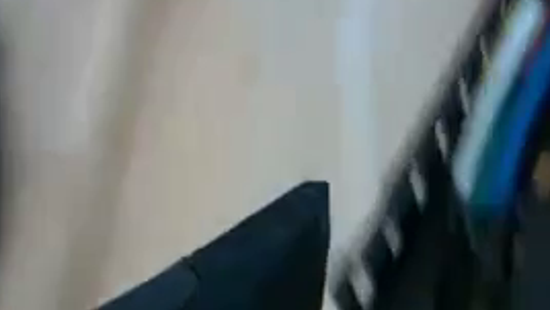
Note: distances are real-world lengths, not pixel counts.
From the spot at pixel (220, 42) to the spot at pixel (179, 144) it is 1.5 inches.
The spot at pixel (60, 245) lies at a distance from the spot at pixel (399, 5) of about 5.0 inches.
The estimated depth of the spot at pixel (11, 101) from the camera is 9.1 inches.
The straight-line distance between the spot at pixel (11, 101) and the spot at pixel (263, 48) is 3.2 inches.
